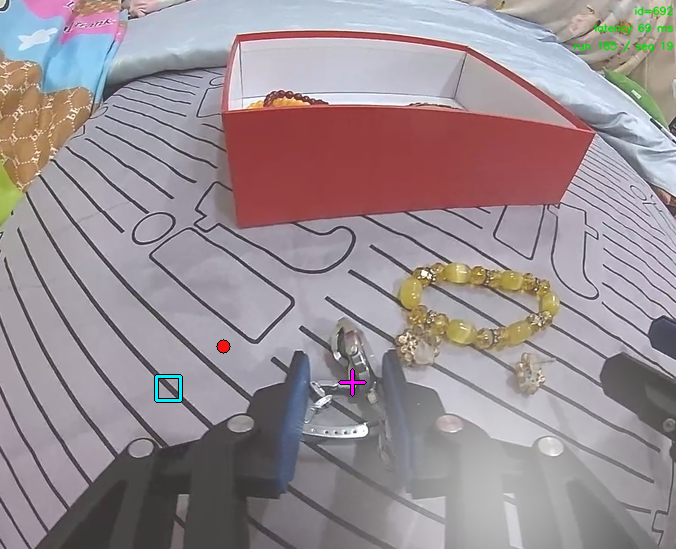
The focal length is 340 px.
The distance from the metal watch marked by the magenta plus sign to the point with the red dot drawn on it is 5.4 cm.
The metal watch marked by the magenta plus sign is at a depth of 12.2 cm.
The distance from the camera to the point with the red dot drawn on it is 13.0 cm.
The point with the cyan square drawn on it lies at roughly 11.6 cm from the camera.
